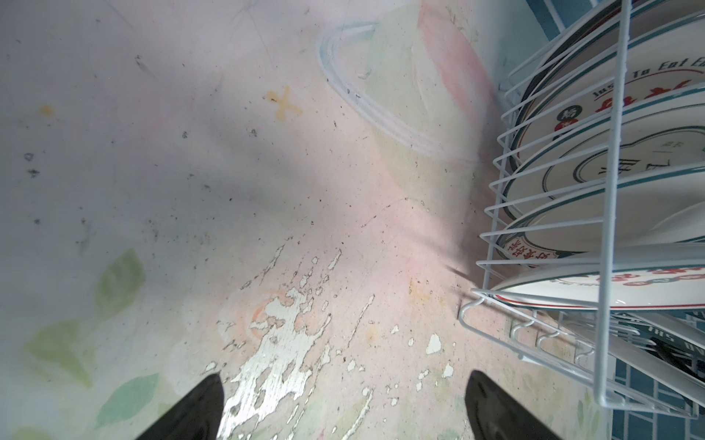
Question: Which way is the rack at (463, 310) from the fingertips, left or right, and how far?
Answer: 0.131 m right

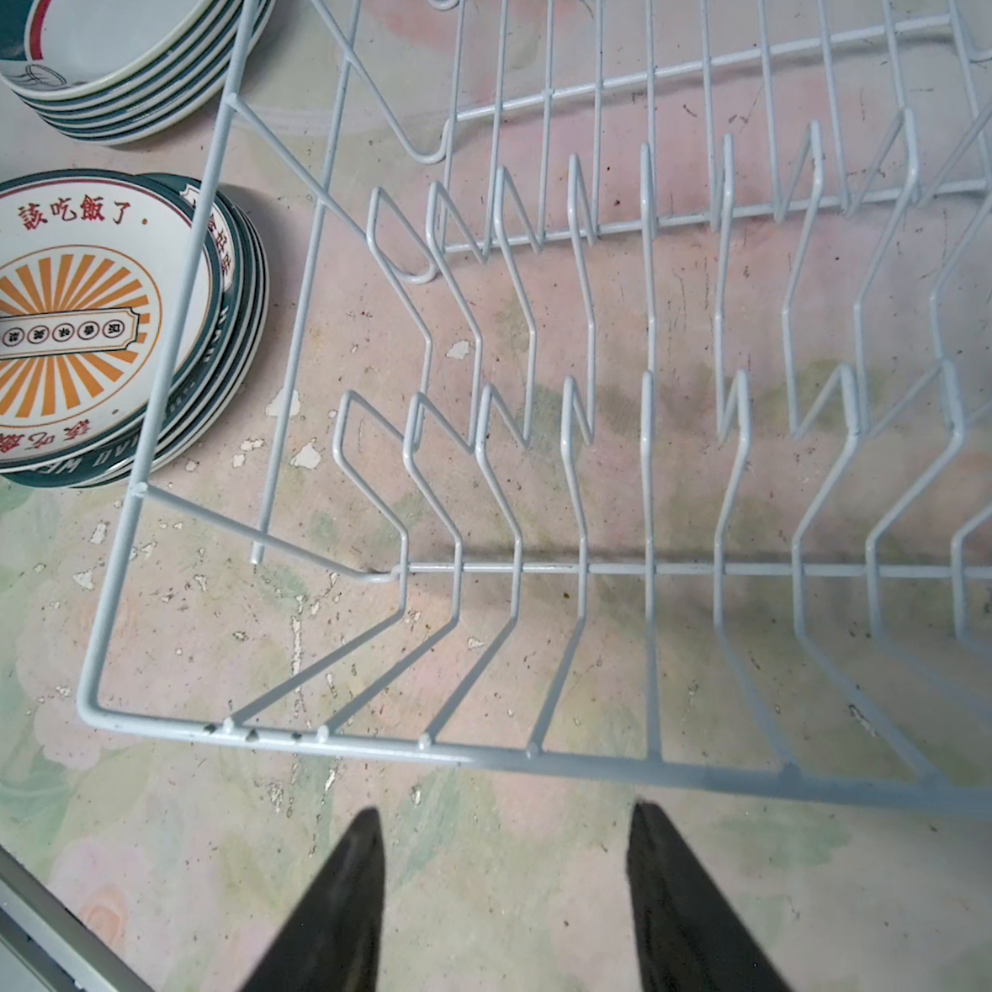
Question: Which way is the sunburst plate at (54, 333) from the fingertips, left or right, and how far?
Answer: 0.254 m left

